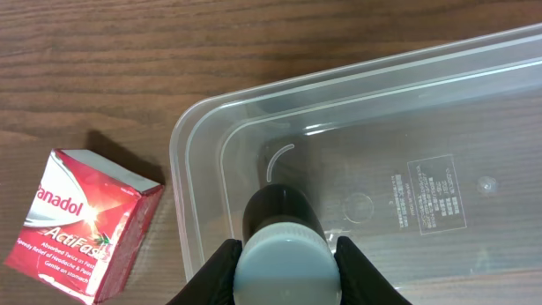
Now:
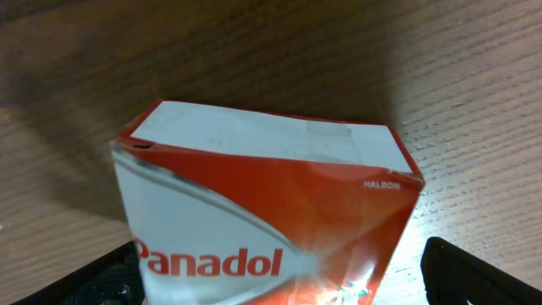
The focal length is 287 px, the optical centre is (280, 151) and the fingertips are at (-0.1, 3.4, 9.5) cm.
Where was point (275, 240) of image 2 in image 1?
[83, 199]
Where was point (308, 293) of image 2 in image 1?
[86, 232]
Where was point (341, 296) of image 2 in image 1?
[98, 240]
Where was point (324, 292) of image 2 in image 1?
[93, 234]
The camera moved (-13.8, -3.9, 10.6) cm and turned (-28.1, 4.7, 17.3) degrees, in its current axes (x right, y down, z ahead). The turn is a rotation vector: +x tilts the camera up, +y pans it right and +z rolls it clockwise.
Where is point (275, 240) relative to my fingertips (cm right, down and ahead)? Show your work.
Same point in image 1: (83, 199)
Lens distortion: small
With the camera's turn undone = (83, 199) rotated by (28.1, -4.7, -17.3) degrees = (52, 120)
Disparity in x = 52 − 275 = -223 px
Pixels from centre = 52 − 280 = -228 px
Depth = (focal length × move right − pixels from centre × move ahead) / disparity = (287 × (-13.8) − (-228) × 10.6) / (-223) = (-3960.6 − (-2416.8)) / (-223) = -1543.8 / (-223) = 6.9 cm
Right of the camera = (x − centre x) × depth / focal length = (275 − 280) × 6.9 / 287 = -0.1 cm
Down from the camera = (y − centre y) × depth / focal length = (240 − 151) × 6.9 / 287 = 2.1 cm
Offset = (right, down, depth) − fingertips = (-0.1, 2.1, 6.9) − (-0.1, 3.4, 9.5) = (0.0, -1.3, -2.6) cm
Between the fingers? no
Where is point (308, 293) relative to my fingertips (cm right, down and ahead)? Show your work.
Same point in image 1: (86, 232)
Lens distortion: small
With the camera's turn undone = (86, 232) rotated by (28.1, -4.7, -17.3) degrees = (76, 149)
Disparity in x = 76 − 308 = -232 px
Pixels from centre = 76 − 280 = -204 px
Depth = (focal length × move right − pixels from centre × move ahead) / disparity = (287 × (-13.8) − (-204) × 10.6) / (-232) = (-3960.6 − (-2162.4)) / (-232) = -1798.2 / (-232) = 7.8 cm
Right of the camera = (x − centre x) × depth / focal length = (308 − 280) × 7.8 / 287 = 0.8 cm
Down from the camera = (y − centre y) × depth / focal length = (293 − 151) × 7.8 / 287 = 3.9 cm
Offset = (right, down, depth) − fingertips = (0.8, 3.9, 7.8) − (-0.1, 3.4, 9.5) = (0.9, 0.5, -1.7) cm
Between the fingers? yes
